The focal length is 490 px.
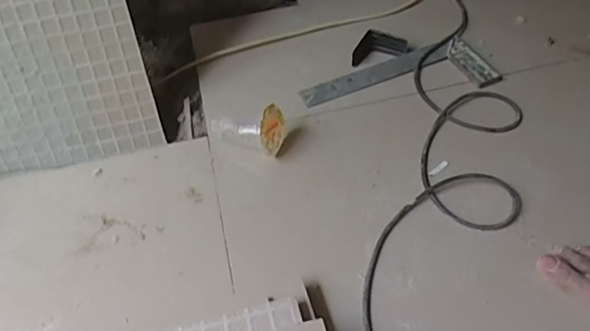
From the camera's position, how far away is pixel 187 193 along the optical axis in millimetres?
691

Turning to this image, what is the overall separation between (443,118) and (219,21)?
506 millimetres

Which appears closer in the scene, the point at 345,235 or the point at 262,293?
the point at 262,293

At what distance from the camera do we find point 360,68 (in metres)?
0.830

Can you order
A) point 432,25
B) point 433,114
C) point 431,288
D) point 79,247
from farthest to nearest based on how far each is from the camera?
point 432,25 → point 433,114 → point 79,247 → point 431,288

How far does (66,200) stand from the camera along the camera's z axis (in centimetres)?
69.4

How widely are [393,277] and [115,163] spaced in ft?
1.419

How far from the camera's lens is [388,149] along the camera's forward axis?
71.2 cm

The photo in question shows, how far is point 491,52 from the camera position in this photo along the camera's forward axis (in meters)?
0.810

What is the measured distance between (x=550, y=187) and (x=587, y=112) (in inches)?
10.14

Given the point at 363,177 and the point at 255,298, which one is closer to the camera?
the point at 255,298

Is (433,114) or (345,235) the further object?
(433,114)

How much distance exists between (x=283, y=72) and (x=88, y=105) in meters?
0.309

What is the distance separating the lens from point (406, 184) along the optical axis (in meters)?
0.676

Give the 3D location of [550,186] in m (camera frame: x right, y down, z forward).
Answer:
(0.349, 0.029, 0.674)

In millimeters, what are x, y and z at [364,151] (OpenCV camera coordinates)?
(100, -20, 713)

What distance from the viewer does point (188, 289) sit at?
0.609 m

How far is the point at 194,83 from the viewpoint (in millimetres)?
845

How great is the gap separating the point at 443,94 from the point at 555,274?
329 millimetres

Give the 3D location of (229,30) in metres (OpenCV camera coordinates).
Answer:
(-0.136, -0.282, 1.026)

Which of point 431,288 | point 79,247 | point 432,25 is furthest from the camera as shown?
point 432,25

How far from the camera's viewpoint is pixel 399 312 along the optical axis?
570 mm

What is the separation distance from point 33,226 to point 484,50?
2.434ft
